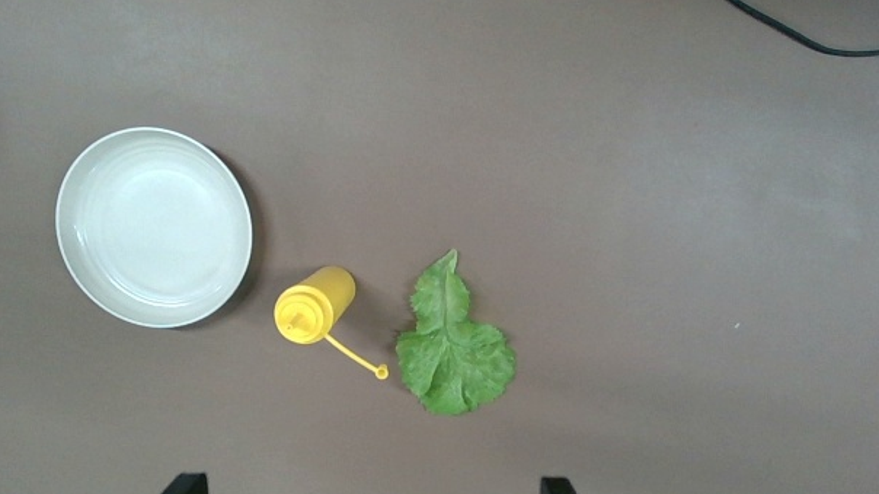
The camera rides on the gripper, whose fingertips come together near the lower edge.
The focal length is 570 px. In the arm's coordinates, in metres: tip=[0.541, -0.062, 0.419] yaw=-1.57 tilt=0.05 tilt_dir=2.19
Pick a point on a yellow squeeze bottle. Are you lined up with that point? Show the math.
Yellow squeeze bottle: pixel (307, 308)
Going straight down, the gripper lands at: (418, 285)
Error right in the picture ~ -0.081 m
Error up in the picture ~ 0.004 m
Picture right, in the arm's axes = (cos(yaw), sin(yaw)) = (cos(-1.57), sin(-1.57)) = (0.001, -1.000)
Picture up, in the arm's axes = (-sin(yaw), cos(yaw)) = (1.000, 0.001)
Move = error right * picture right + error up * picture up = -0.081 * (0.001, -1.000) + 0.004 * (1.000, 0.001) = (0.004, 0.081) m
Target = tip + move = (0.541, -0.062) + (0.004, 0.081) = (0.545, 0.019) m
Length of the move = sqrt(0.004**2 + 0.081**2) = 0.081 m
Lined up (within 0.02 m)? 0.081 >= 0.02, so no
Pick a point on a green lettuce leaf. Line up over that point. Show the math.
Green lettuce leaf: pixel (457, 359)
Going straight down, the gripper lands at: (418, 285)
Error right in the picture ~ 0.039 m
Error up in the picture ~ -0.076 m
Picture right, in the arm's axes = (cos(yaw), sin(yaw)) = (cos(-1.57), sin(-1.57)) = (0.001, -1.000)
Picture up, in the arm's axes = (-sin(yaw), cos(yaw)) = (1.000, 0.001)
Move = error right * picture right + error up * picture up = 0.039 * (0.001, -1.000) + (-0.076) * (1.000, 0.001) = (-0.076, -0.039) m
Target = tip + move = (0.541, -0.062) + (-0.076, -0.039) = (0.465, -0.101) m
Length of the move = sqrt((-0.076)**2 + (-0.039)**2) = 0.085 m
Lined up already (within 0.02 m)? 0.085 >= 0.02, so no
